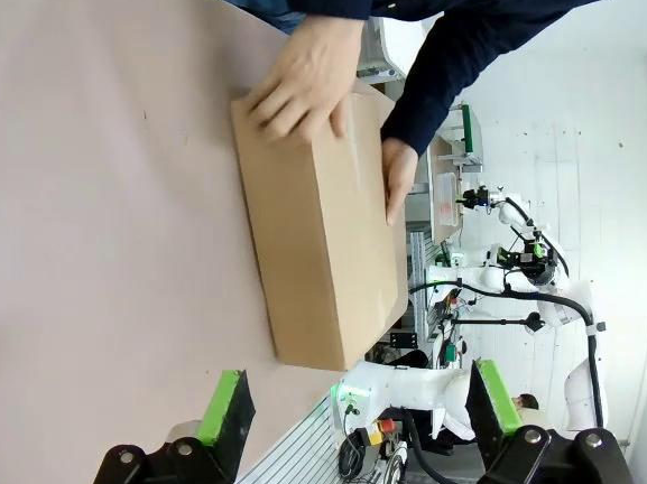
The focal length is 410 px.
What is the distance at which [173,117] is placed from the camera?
1.245ft

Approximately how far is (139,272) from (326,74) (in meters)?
0.265

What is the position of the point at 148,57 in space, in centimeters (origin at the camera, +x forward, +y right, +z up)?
(34.5, -17.1, 18.0)

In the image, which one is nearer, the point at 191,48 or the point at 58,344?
the point at 58,344

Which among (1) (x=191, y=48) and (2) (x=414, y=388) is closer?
(1) (x=191, y=48)

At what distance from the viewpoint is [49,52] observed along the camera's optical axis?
249mm

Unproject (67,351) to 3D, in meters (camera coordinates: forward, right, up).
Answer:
(0.271, -0.203, -0.085)

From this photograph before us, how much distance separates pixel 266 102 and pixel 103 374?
30.8 cm

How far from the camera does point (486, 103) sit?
361.0 centimetres

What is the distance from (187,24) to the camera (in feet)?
1.276

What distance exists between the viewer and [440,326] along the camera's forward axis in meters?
2.384

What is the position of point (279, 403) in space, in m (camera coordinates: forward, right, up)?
(0.542, -0.062, -0.228)

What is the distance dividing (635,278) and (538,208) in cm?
122.3

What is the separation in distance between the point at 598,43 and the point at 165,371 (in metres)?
4.216

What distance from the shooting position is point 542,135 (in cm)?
340.2

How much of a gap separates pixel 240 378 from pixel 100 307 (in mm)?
235

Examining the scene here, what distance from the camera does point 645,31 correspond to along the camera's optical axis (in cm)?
238.0

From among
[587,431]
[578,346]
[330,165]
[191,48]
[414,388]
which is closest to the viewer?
[587,431]

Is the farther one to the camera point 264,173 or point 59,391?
point 264,173

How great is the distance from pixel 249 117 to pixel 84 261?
0.233 meters

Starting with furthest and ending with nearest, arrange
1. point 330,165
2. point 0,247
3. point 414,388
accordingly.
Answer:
point 414,388
point 330,165
point 0,247

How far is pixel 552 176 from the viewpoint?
3413 mm

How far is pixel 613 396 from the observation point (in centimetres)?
328.2
